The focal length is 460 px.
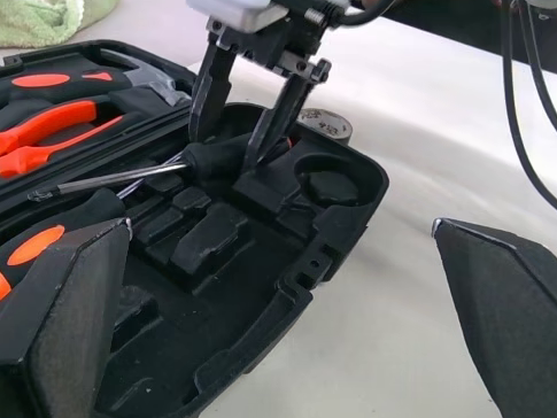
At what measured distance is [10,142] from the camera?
0.809 ft

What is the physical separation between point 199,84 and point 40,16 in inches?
10.45

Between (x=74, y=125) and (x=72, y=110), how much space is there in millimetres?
10

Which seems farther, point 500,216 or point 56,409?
point 500,216

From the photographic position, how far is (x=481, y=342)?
0.086 m

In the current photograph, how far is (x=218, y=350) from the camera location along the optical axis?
0.189 meters

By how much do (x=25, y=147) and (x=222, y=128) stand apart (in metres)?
0.127

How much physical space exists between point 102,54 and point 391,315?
30.7 centimetres

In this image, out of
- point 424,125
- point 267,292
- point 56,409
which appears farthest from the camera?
point 424,125

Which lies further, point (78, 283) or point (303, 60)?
point (303, 60)

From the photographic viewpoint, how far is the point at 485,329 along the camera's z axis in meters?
0.084

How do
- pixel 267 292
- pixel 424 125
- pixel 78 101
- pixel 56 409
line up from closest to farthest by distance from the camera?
1. pixel 56 409
2. pixel 267 292
3. pixel 78 101
4. pixel 424 125

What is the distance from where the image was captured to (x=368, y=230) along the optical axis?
0.953ft

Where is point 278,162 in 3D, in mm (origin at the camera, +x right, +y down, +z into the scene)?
(0, -30, 291)

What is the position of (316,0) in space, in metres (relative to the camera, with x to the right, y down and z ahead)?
(0.016, -0.091, 0.198)

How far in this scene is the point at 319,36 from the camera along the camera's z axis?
224 mm

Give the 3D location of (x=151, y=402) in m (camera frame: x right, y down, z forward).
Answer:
(-0.048, 0.073, 0.166)

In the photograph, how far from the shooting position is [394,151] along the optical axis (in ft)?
1.219

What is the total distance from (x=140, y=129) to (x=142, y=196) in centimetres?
5.6

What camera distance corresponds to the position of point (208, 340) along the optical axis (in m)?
0.192

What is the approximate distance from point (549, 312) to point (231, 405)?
5.83 inches

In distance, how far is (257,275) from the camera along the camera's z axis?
226mm
